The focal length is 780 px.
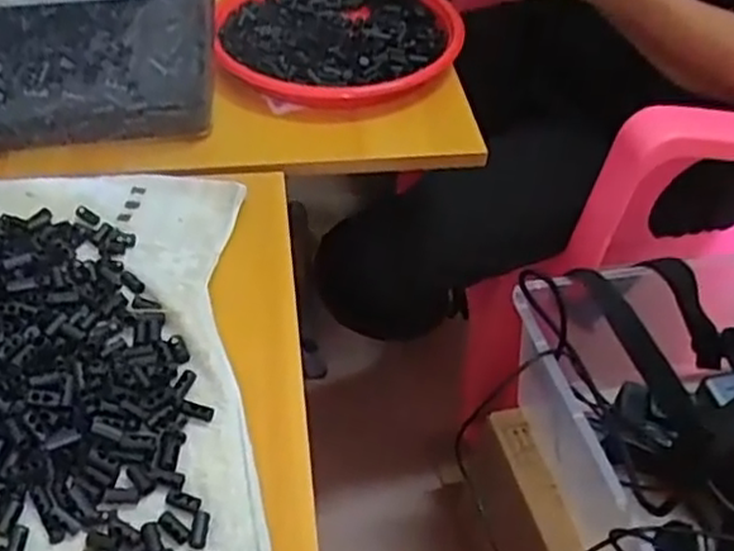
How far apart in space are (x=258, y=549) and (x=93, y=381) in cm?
14.3

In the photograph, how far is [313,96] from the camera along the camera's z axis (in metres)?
0.684

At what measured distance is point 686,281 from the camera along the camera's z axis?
2.547ft

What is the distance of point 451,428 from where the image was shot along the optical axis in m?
1.101

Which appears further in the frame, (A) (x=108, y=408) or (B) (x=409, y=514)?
(B) (x=409, y=514)

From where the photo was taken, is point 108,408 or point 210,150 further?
point 210,150

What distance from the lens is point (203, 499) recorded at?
1.376 ft

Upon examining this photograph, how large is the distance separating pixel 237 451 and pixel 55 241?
0.217 m

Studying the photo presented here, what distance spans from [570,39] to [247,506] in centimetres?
64.7

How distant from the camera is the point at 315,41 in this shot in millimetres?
753

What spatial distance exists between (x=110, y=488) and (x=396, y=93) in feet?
1.402

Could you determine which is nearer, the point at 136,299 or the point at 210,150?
the point at 136,299

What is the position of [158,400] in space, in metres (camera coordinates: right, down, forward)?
(-0.124, 0.075, 0.456)

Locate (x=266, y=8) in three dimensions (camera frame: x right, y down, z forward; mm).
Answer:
(-103, -270, 788)

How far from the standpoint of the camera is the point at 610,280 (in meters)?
0.766

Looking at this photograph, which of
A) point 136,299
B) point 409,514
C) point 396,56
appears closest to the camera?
point 136,299

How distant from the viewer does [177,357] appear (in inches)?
19.01

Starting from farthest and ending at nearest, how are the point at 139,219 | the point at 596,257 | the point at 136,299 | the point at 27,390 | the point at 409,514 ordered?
the point at 409,514
the point at 596,257
the point at 139,219
the point at 136,299
the point at 27,390

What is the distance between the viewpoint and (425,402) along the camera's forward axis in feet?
3.609

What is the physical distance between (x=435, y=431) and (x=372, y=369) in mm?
123

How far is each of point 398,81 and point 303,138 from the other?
9.7cm

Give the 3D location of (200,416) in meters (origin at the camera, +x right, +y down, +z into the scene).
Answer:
(-0.099, 0.084, 0.458)

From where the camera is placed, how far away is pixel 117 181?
0.599 m
